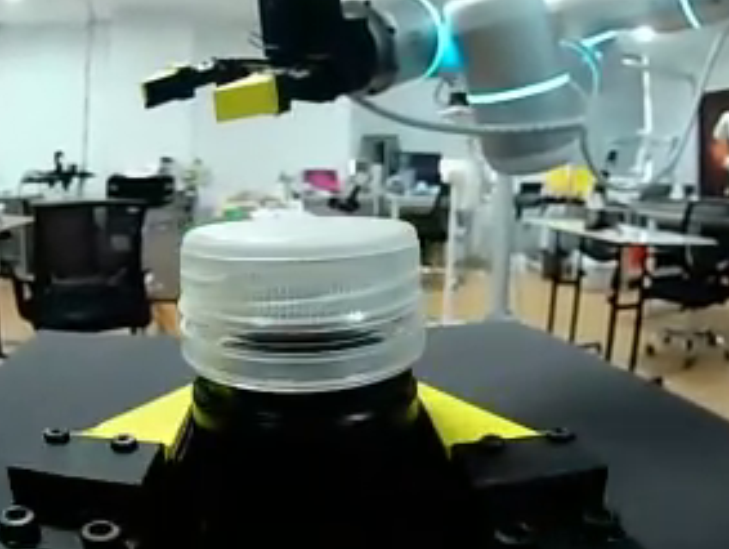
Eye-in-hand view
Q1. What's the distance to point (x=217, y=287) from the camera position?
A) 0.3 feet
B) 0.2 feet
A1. A

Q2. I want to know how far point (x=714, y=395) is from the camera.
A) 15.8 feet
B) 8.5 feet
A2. B

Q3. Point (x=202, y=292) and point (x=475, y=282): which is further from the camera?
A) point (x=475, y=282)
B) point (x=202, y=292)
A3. A

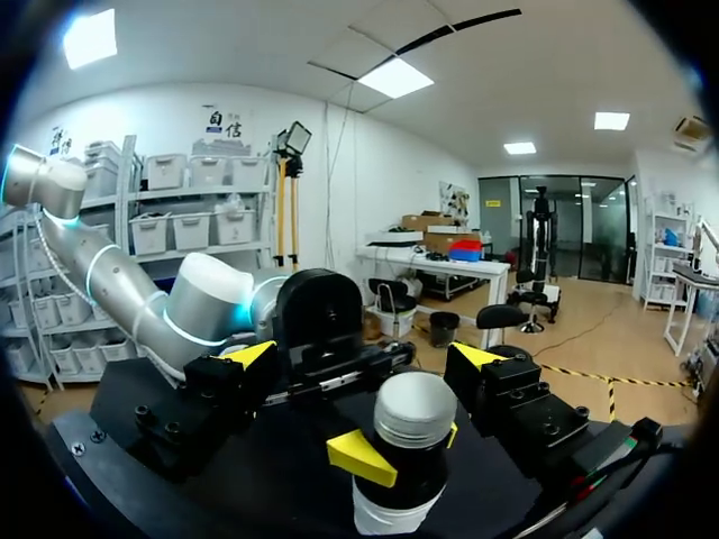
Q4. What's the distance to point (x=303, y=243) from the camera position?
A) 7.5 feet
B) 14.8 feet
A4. A

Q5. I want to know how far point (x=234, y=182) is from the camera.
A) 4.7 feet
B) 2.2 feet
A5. A

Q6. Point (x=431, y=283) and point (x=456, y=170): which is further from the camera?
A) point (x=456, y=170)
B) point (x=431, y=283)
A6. A

